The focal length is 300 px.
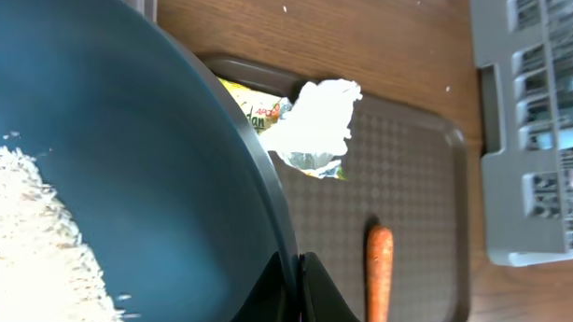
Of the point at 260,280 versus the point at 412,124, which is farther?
the point at 412,124

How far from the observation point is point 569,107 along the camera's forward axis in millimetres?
509

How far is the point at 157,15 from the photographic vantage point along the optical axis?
28.0 cm

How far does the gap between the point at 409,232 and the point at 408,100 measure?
0.599ft

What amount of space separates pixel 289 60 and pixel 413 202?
0.24 m

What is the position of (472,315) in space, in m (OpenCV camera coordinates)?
(0.273, 0.225, 0.435)

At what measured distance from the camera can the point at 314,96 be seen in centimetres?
31.3

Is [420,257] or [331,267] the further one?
[420,257]

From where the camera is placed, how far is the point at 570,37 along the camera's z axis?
523mm

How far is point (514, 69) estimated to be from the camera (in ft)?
1.52

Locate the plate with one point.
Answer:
[130,160]

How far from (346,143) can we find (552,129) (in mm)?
314

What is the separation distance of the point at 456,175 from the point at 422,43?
20.7cm

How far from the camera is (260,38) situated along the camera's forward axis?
1.070 ft

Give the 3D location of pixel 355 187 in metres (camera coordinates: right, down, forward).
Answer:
(0.082, 0.031, 0.359)

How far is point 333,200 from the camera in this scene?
1.123 ft

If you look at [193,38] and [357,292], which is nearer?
[193,38]

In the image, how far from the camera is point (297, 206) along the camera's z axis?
32.0 centimetres
